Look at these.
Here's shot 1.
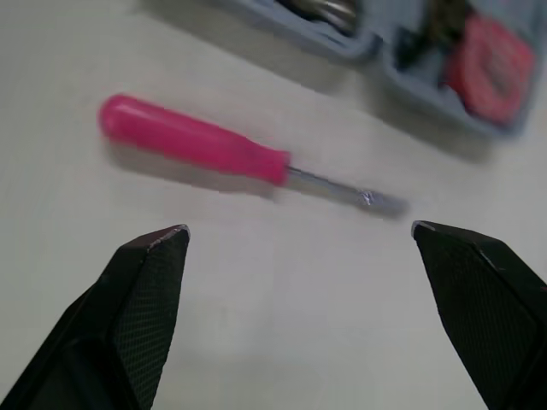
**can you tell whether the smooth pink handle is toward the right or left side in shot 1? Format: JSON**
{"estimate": "left"}

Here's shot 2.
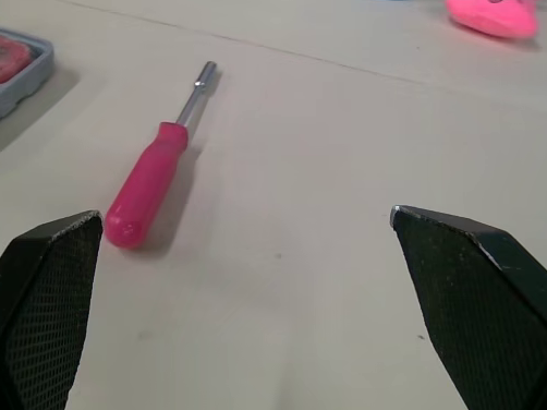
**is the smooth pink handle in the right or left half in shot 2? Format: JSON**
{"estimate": "left"}

